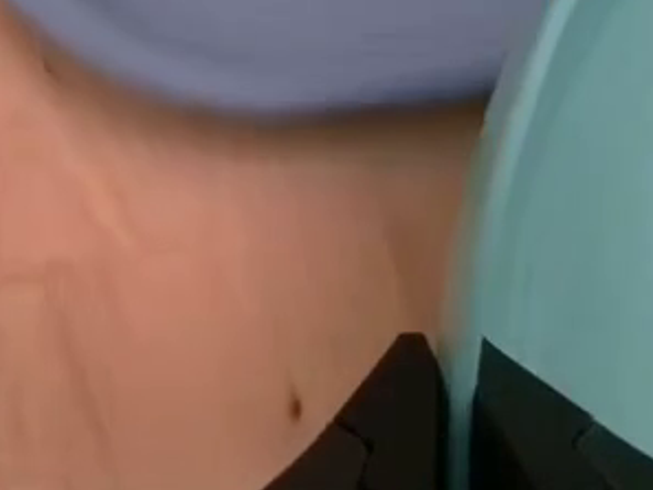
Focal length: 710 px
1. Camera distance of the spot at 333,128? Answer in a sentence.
The camera is separated from the spot at 333,128 by 0.188 m.
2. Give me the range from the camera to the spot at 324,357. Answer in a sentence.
From where the picture was taken, the spot at 324,357 is about 0.182 m away.
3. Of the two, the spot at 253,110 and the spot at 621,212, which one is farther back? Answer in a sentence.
Of the spot at 253,110 and the spot at 621,212, the one with the larger depth is the spot at 253,110.
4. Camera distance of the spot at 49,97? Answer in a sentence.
Along the camera's viewing axis, the spot at 49,97 is 0.169 m out.
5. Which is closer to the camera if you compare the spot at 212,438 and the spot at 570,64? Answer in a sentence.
Of the two, the spot at 212,438 and the spot at 570,64, the one nearest the camera is the spot at 570,64.
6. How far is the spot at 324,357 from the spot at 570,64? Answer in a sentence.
The Euclidean distance from the spot at 324,357 to the spot at 570,64 measures 0.099 m.
